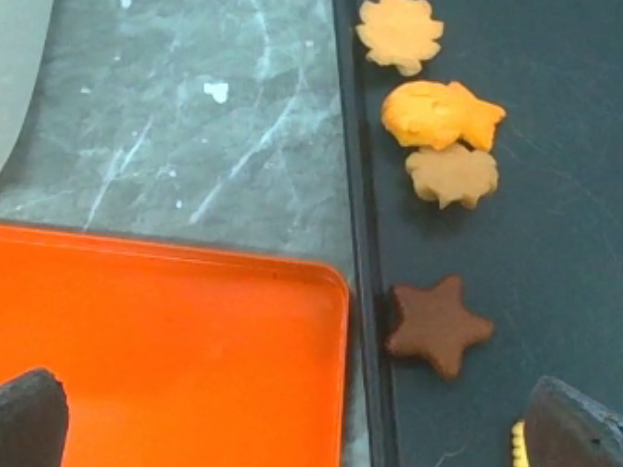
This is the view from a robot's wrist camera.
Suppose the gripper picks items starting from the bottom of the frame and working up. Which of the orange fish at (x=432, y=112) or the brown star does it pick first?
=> The brown star.
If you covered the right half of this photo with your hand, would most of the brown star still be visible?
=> No.
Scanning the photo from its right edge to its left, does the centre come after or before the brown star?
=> After.
